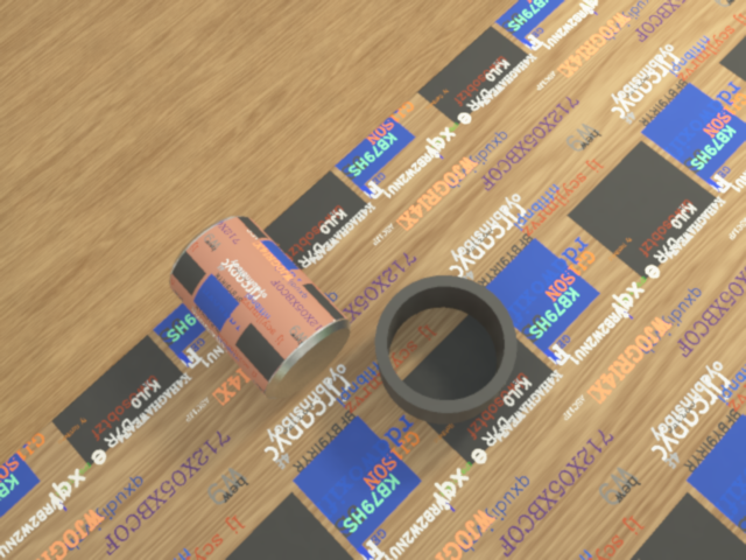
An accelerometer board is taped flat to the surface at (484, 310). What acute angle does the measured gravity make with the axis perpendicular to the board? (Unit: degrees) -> ~90°.
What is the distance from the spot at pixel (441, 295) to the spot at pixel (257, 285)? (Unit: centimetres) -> ~12.7 centimetres.
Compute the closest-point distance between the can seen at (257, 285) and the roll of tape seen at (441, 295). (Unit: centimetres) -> ~1.8 centimetres.
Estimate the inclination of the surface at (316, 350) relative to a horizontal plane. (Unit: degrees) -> ~89°.
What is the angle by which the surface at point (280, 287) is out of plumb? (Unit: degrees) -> ~65°.
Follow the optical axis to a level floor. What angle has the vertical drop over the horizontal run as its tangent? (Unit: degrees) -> ~71°.
